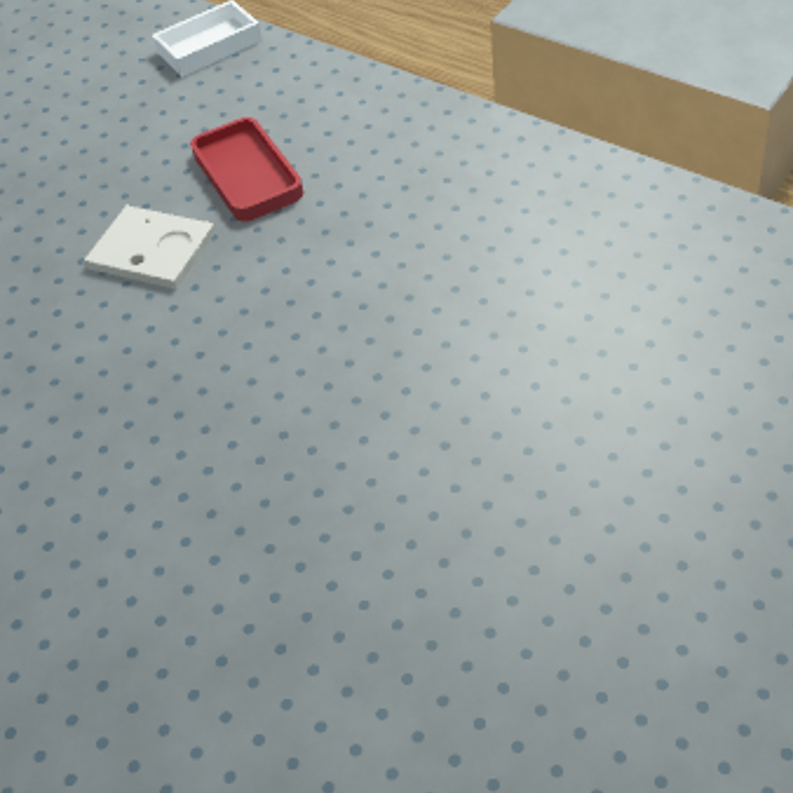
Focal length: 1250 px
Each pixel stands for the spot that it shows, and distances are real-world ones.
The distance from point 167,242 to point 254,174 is 107 millimeters.
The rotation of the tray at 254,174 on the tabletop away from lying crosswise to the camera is 62 deg.
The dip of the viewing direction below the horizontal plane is 50 deg.
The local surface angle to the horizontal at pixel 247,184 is 0 deg.
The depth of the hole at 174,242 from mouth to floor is 4 millimeters.
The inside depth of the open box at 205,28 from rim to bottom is 18 millimeters.
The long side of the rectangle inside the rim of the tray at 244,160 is 110 millimeters.
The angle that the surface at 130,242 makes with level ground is 1 deg.
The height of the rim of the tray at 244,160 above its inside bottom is 11 millimeters.
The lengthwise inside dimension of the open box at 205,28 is 86 millimeters.
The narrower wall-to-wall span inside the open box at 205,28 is 48 millimeters.
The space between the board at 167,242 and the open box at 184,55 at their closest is 199 millimeters.
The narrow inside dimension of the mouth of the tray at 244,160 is 57 millimeters.
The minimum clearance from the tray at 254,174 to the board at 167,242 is 22 millimeters.
